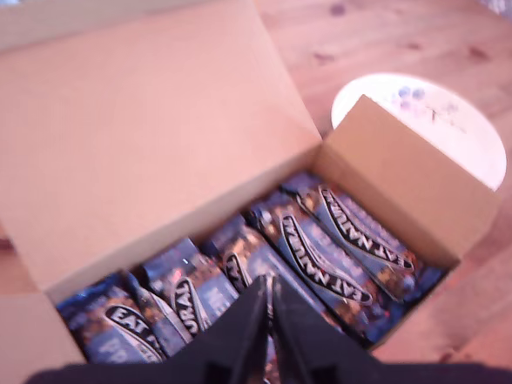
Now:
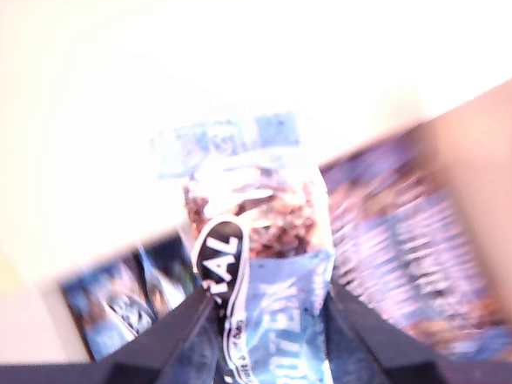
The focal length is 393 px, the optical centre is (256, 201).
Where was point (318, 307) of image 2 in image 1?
moved
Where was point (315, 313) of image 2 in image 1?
moved
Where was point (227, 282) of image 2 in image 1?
moved
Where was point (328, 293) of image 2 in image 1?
on the gripper
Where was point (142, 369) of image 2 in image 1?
on the gripper
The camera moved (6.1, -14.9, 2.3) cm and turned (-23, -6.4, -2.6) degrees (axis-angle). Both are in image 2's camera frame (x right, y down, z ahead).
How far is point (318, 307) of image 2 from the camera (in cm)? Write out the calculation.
Same point in image 1: it moved, so can't triangulate
Depth by eye ~ 11.0 cm
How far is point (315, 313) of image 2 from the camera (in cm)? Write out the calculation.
Same point in image 1: it moved, so can't triangulate
Depth by eye ~ 11.1 cm
